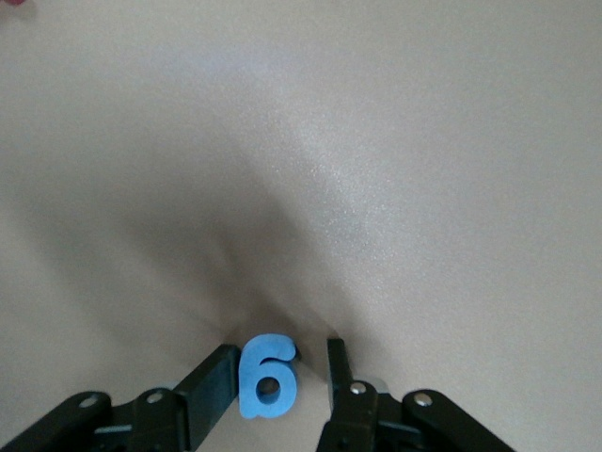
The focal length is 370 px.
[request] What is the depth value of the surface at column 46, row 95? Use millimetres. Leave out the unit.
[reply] 136
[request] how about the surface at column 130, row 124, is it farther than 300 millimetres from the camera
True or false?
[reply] False
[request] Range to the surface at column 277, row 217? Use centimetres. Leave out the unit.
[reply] 14.8
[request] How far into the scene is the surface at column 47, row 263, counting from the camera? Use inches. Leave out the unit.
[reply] 5.6
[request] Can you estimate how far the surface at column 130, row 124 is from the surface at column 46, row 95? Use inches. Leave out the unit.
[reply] 1.3
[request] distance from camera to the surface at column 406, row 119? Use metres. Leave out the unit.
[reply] 0.149
